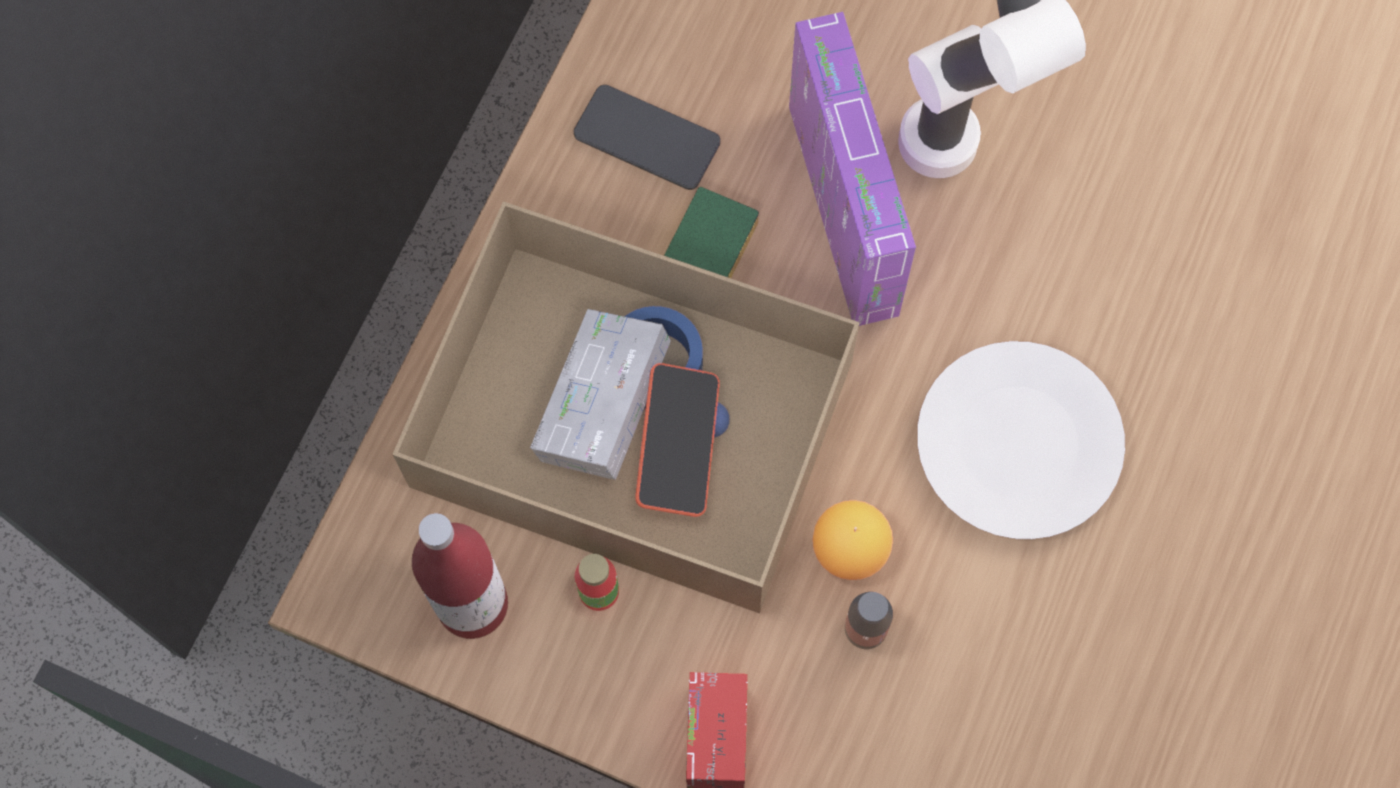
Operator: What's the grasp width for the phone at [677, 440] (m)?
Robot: Looks like 0.08 m.
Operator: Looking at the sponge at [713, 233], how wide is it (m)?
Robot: Just about 0.08 m.
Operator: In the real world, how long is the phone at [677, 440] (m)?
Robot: 0.15 m end to end.
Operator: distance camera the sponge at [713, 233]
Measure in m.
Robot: Approximately 2.24 m.
